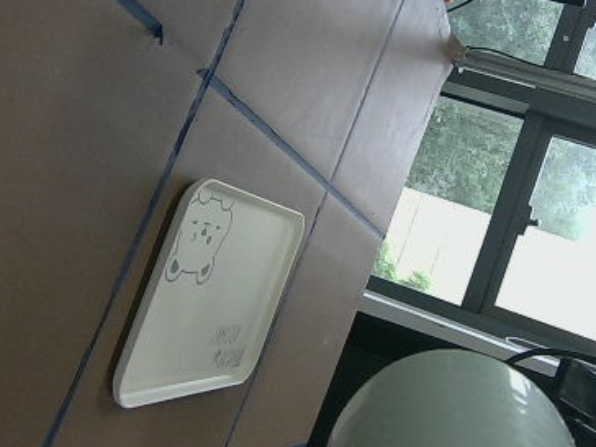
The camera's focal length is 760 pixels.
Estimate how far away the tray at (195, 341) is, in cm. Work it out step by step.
Physical size ≈ 22.6 cm
Opposite edges: (175, 397), (249, 193)
Size in pixels = √((249 - 175)² + (397 - 193)²) = 217 px
Depth = focal length × physical size / size in pixels = 760 × 22.6 / 217 = 79.2 cm
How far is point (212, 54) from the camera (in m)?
0.666
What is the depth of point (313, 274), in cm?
111.0
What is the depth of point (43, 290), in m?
0.550
